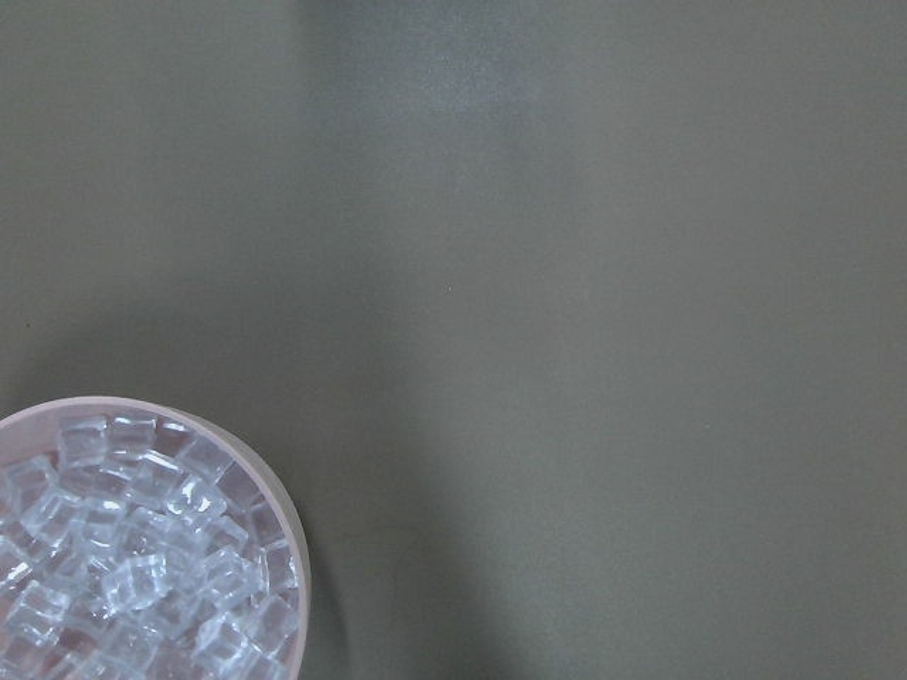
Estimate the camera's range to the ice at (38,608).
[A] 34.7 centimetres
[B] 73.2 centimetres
[A] 34.7 centimetres

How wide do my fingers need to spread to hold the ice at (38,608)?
2.7 centimetres

